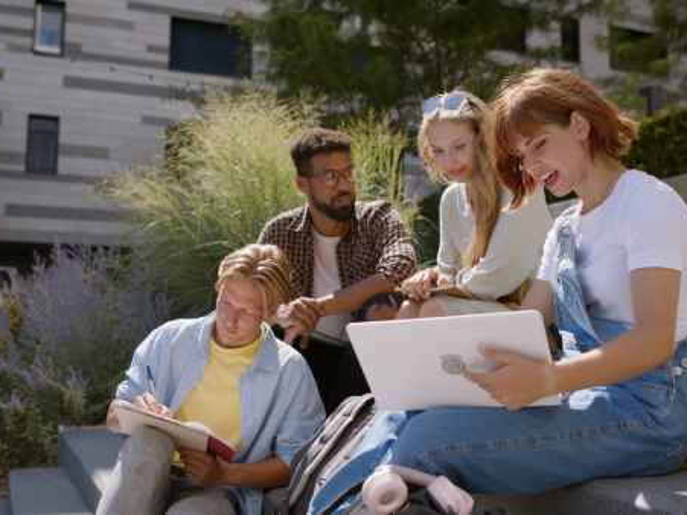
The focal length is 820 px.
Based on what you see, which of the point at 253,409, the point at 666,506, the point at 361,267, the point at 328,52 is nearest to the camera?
the point at 666,506

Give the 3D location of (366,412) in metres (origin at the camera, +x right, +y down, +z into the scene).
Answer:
(0.07, 0.45, 2.37)

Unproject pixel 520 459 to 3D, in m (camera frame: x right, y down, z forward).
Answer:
(0.41, 0.46, 1.88)

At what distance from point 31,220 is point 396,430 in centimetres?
1704

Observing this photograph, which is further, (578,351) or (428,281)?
(428,281)

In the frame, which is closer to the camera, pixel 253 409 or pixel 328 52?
pixel 253 409

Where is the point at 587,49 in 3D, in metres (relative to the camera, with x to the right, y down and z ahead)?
(5.79, -4.94, 19.43)

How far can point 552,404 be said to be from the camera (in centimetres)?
188

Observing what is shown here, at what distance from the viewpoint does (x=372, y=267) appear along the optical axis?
3.71m

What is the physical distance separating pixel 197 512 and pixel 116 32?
17401mm

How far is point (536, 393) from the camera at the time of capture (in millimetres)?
1783

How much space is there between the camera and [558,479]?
6.37 feet

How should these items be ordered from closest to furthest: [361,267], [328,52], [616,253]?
1. [616,253]
2. [361,267]
3. [328,52]

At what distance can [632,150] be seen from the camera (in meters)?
7.34

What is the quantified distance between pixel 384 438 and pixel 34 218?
17035 millimetres

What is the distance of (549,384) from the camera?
1772mm

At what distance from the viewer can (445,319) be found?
1783mm

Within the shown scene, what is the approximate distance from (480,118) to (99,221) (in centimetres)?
1535

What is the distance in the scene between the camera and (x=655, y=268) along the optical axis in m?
1.84

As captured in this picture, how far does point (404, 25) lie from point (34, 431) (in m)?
8.00

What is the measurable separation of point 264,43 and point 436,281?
9.54 m

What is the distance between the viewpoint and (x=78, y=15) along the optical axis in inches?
701

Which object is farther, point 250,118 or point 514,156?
point 250,118
